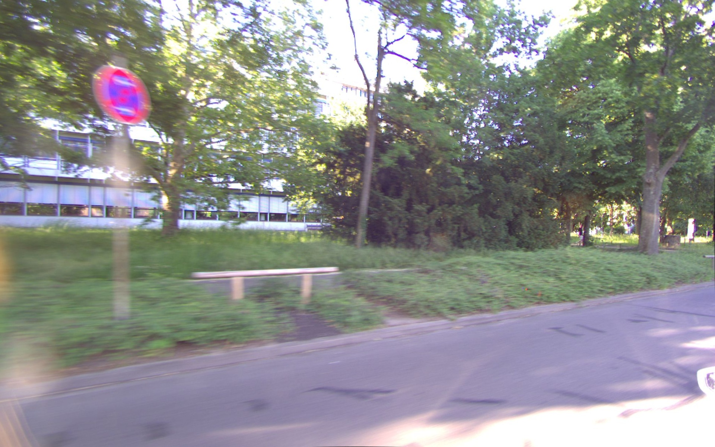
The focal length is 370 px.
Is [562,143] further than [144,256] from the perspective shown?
Yes

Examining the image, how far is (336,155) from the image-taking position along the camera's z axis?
56.1ft

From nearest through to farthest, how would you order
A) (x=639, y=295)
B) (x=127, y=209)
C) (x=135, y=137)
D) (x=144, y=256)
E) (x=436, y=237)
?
(x=135, y=137) → (x=639, y=295) → (x=144, y=256) → (x=436, y=237) → (x=127, y=209)

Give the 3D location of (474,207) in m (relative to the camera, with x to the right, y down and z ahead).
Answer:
(4.84, -0.77, 15.53)

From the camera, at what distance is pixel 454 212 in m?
15.3

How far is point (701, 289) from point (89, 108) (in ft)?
44.2

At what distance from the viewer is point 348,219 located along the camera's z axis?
50.0 feet

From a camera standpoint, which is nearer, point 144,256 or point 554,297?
point 554,297

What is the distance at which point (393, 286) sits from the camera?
6885 mm

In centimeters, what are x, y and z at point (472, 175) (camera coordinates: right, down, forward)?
(488, -213, 1593)

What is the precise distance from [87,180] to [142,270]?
35554 millimetres

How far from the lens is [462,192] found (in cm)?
1501

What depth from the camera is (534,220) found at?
17379mm

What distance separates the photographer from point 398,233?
14060mm

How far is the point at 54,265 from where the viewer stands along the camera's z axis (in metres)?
8.70

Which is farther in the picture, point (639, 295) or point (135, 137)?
point (639, 295)

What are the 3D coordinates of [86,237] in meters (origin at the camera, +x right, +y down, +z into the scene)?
(-10.20, 0.42, 13.69)

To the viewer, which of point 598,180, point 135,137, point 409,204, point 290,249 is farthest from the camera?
point 598,180

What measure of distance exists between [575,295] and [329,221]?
1027cm

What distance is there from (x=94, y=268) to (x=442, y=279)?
316 inches

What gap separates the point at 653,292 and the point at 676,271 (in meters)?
2.64

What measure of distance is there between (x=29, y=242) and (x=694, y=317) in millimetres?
18932

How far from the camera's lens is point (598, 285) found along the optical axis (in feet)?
27.4
